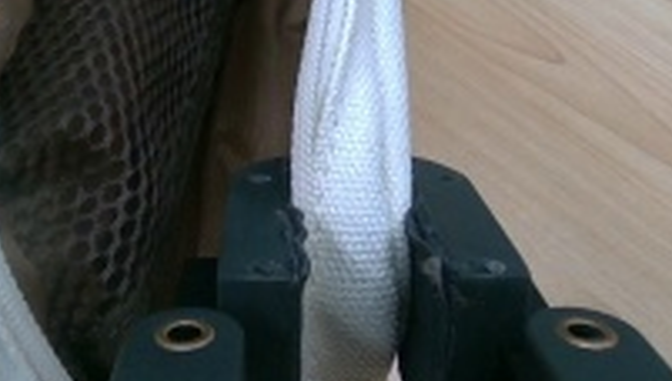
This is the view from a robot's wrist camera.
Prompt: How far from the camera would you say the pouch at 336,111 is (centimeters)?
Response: That's 9.0 centimeters.

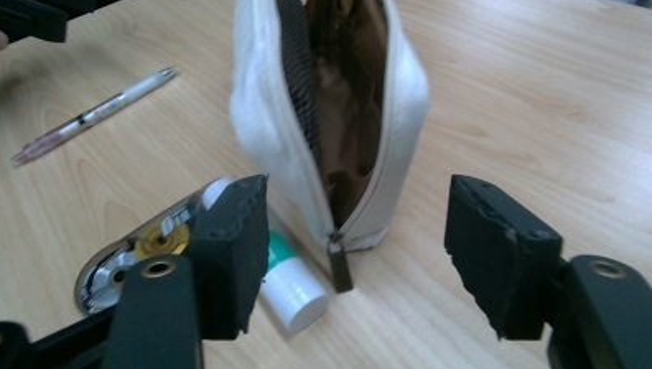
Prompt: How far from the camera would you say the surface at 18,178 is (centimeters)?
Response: That's 26.9 centimeters.

